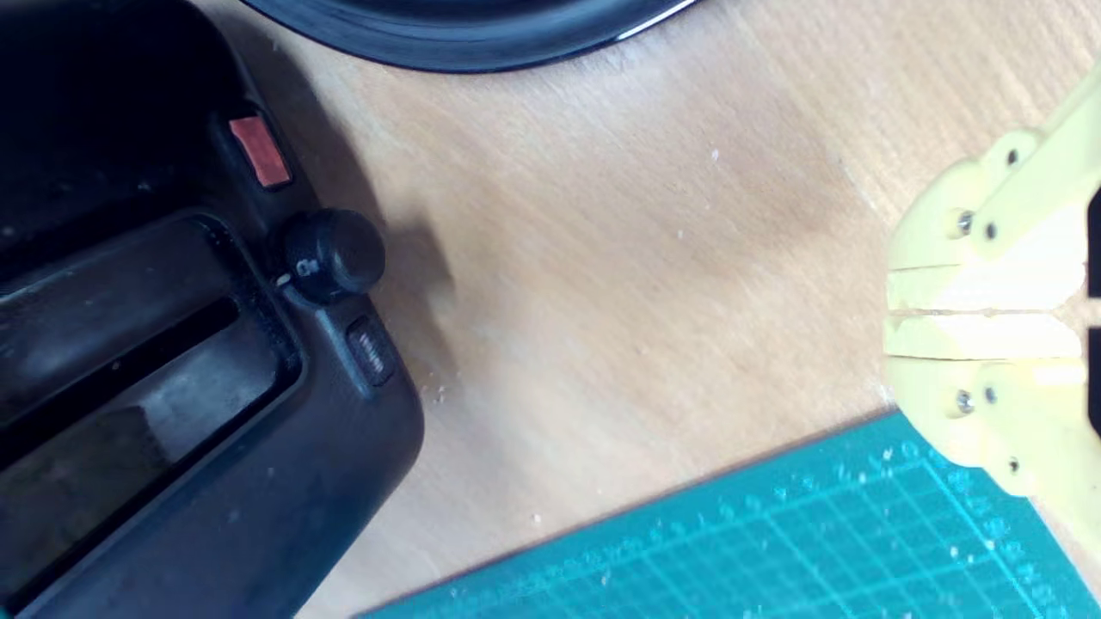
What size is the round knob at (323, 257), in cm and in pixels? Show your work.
True size ≈ 3.6 cm
Edges: (289, 268), (381, 239)
Apparent size = √((381 - 289)² + (268 - 239)²) = 96 px
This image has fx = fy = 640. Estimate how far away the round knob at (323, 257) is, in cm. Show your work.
Distance = focal length × true size / apparent size = 640 × 3.6 / 96 = 24.0 cm
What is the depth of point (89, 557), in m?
0.17
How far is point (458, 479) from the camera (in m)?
0.37
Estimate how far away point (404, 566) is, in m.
0.43
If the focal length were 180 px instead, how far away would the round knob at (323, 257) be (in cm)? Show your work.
Distance = focal length × true size / apparent size = 180 × 3.6 / 96 = 6.8 cm
